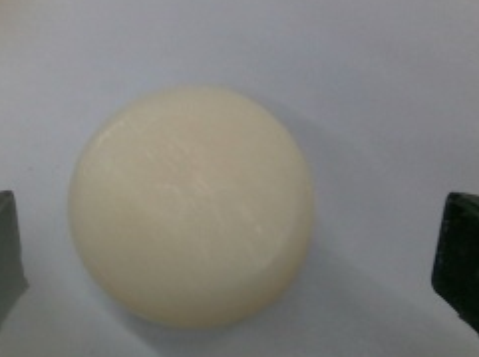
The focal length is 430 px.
> i wonder if the cream round soap-like puck is wider than 0.04 m
yep
> Depth estimate for the cream round soap-like puck, please. In meters, please. Round it.
0.11 m
